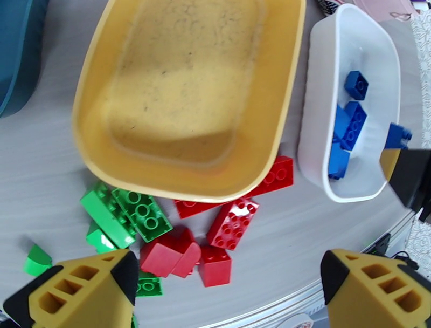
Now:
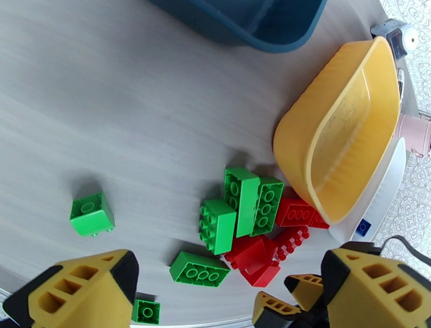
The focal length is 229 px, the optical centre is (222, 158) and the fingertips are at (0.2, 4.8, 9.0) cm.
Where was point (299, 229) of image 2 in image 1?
[230, 204]
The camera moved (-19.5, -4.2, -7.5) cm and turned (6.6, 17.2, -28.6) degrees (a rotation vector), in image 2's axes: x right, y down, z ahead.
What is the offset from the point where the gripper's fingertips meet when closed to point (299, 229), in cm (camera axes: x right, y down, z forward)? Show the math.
Same point in image 1: (230, 204)
Lens distortion: small
Corrected for the turn = (230, 204) rotated by (-6.6, -17.2, 28.6) degrees = (129, 215)
Disparity in x = 129 - 299 = -170 px
Pixels from centre = 129 - 222 = -93 px
Depth = (focal length * move right - pixels from centre * move ahead) / disparity = (229 * (-19.5) - (-93) * (-7.5)) / (-170) = (-4465.5 - 697.5) / (-170) = -5163 / (-170) = 30.4 cm
Right of the camera ≈ 11.1 cm
Down from the camera ≈ 10.1 cm
Offset = (right, down, depth) - fingertips = (11.1, 10.1, 30.4) - (0.2, 4.8, 9.0) = (10.9, 5.3, 21.4) cm
If I closed now, would that point be between the fingertips? no
